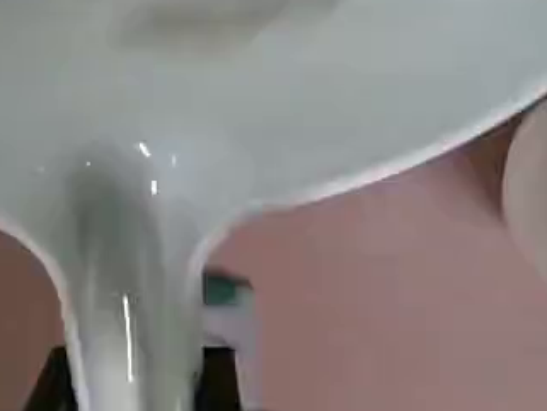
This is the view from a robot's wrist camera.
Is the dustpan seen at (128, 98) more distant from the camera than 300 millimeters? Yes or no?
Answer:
No.
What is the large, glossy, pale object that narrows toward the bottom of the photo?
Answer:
It looks like a pale plastic scoop or dustpan with a grooved handle.
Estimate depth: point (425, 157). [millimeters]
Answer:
Around 136 millimeters.
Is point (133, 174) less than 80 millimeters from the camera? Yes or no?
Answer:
No.
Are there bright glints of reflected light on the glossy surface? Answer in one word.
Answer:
Yes
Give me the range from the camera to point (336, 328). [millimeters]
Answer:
Around 516 millimeters.
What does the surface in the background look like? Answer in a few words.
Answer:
A plain, pinkish-brown surface
